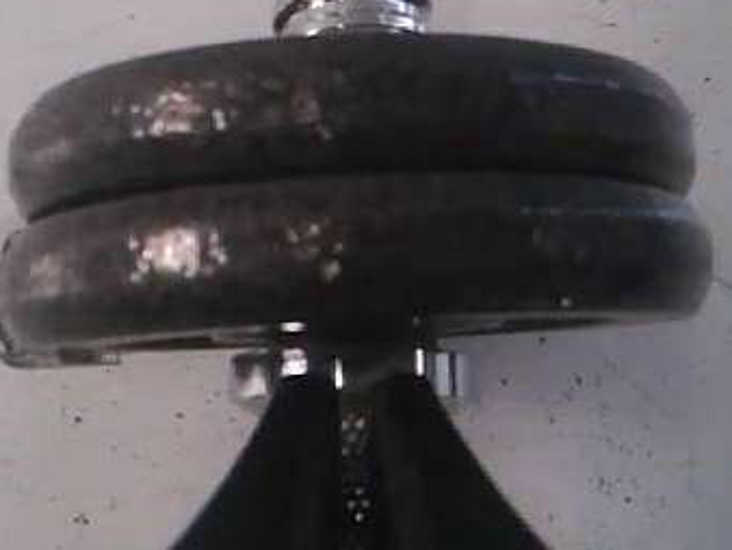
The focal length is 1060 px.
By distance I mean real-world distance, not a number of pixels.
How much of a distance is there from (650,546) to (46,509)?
9.2 cm

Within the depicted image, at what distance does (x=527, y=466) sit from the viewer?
0.564 ft

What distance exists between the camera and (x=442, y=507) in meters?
0.085

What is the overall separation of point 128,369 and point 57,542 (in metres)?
0.026

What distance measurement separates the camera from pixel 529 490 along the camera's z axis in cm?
17.1

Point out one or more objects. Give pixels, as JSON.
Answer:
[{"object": "collar nut", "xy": [455, 375]}]

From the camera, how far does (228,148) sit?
0.302 feet

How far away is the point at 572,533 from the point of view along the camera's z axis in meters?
0.171

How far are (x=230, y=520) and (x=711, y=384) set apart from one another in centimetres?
11.9

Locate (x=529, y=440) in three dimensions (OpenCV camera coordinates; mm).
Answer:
(26, 26, 173)

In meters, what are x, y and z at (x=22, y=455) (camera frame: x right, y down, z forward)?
(-0.051, 0.026, 0.160)

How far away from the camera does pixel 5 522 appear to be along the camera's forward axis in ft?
0.516

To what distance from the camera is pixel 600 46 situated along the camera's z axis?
7.70 inches

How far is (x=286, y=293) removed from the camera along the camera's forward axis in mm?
88
